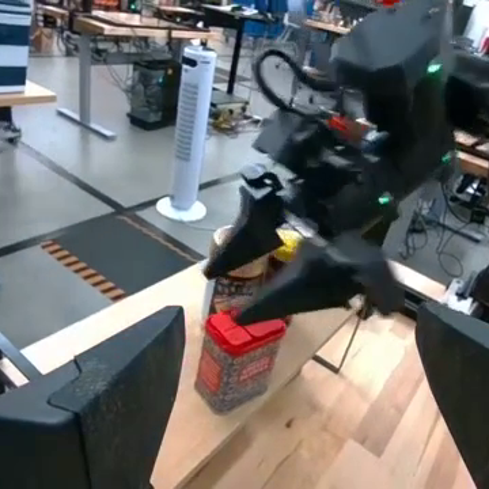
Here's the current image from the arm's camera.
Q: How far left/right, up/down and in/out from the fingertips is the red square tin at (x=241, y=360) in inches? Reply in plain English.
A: Measured from the fingertips in the gripper frame, the red square tin at (x=241, y=360) lies 0.9 inches left, 6.1 inches down and 8.4 inches forward.
